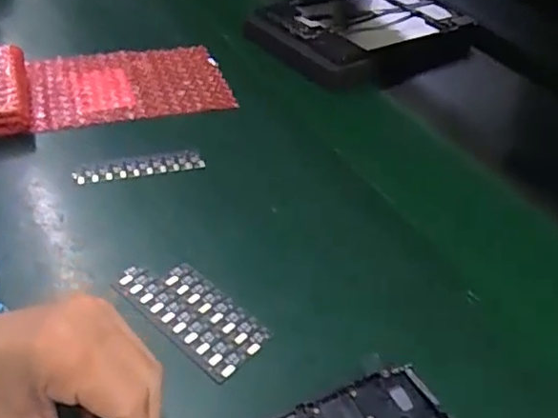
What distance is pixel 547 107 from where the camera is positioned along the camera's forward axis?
2.667 feet

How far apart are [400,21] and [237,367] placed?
1.683 ft

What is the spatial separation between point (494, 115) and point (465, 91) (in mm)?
75

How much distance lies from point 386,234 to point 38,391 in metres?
0.280

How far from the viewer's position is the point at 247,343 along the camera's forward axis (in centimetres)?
34.9

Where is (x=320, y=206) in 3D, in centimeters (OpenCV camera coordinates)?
(3.3, -0.3, 47.5)

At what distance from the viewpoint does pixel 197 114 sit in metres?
0.521

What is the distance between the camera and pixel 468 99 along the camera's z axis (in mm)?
759

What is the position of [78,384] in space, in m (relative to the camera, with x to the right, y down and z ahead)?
(-0.078, 0.068, 0.243)

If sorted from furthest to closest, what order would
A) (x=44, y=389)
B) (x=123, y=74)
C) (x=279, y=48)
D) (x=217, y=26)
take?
1. (x=217, y=26)
2. (x=279, y=48)
3. (x=123, y=74)
4. (x=44, y=389)

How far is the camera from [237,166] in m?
0.493

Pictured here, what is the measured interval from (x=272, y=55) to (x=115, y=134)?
0.754 feet

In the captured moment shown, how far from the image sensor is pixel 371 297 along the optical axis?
0.447 m

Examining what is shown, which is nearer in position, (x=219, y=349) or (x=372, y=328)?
(x=219, y=349)

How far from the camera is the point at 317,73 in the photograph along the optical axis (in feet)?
2.031

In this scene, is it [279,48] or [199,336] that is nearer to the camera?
[199,336]

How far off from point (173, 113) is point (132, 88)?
54mm

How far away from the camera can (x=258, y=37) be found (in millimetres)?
662

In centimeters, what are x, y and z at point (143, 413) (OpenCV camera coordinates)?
(-5.7, 8.5, 26.2)

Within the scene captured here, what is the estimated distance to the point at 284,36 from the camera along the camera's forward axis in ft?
2.117

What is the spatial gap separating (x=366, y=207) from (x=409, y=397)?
0.610 ft

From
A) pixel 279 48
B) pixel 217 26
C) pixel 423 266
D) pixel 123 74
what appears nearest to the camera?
pixel 423 266

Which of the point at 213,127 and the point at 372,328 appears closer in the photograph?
the point at 372,328
